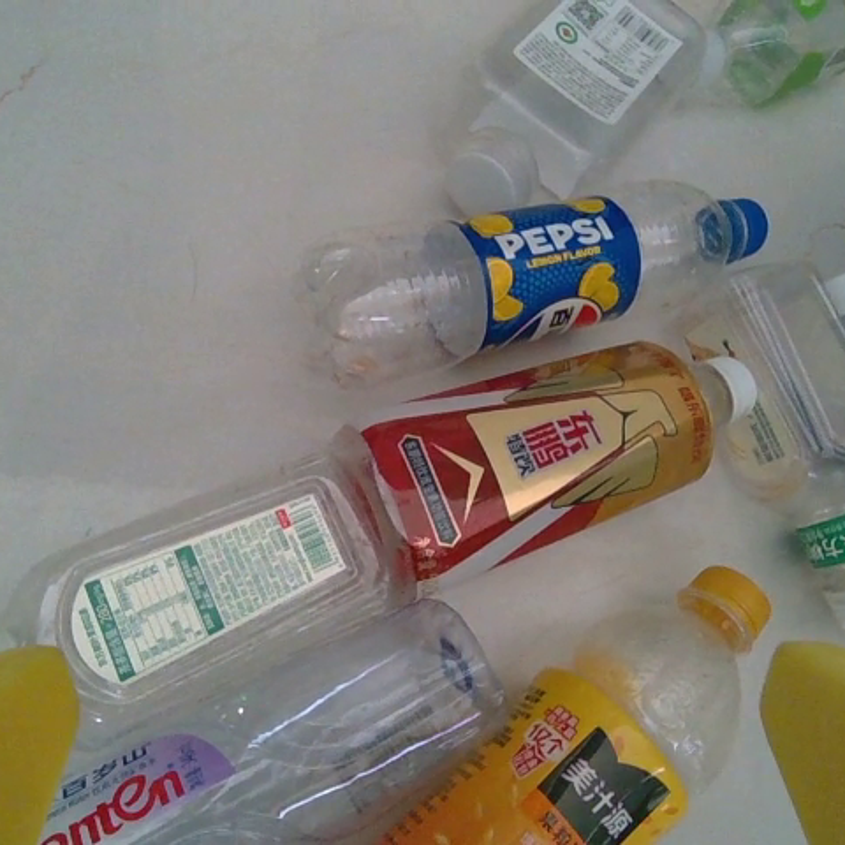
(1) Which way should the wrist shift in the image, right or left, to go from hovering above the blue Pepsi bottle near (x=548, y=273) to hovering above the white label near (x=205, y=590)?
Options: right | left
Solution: left
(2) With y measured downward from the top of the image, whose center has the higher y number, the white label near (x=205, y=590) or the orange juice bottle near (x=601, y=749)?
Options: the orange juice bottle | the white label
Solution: the orange juice bottle
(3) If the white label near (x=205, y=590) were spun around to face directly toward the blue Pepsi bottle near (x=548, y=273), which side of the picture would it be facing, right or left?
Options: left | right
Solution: right
